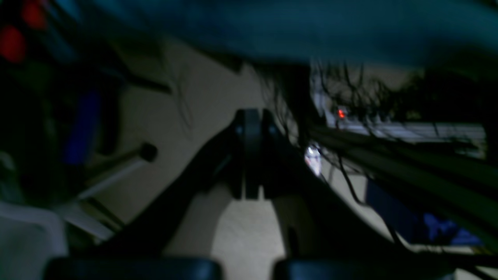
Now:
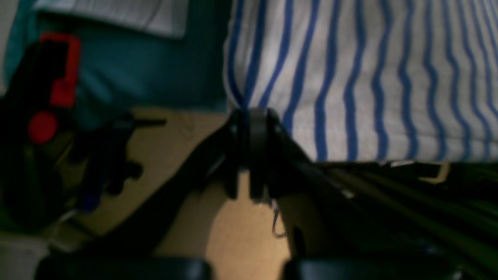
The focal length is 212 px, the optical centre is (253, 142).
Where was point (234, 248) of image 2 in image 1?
[246, 236]
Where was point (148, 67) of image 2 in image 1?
out of view
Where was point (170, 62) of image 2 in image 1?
out of view
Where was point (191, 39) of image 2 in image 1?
out of view
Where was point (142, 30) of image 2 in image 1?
out of view
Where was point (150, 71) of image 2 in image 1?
out of view
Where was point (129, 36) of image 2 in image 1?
out of view
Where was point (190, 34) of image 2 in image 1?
out of view
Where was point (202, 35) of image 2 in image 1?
out of view
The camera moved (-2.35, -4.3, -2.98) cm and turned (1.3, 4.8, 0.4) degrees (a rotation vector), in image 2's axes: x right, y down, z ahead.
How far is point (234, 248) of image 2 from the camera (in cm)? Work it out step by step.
In image 1: (246, 236)
Lens distortion: small
Without the rotation = (246, 236) rotated by (-1.3, -4.8, -0.4) degrees = (229, 243)
Disparity in x = 229 - 234 = -5 px, too small to triangulate
Depth ≈ 100.3 cm
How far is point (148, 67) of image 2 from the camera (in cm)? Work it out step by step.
In image 1: out of view, so can't triangulate
Depth ≈ 17.3 cm
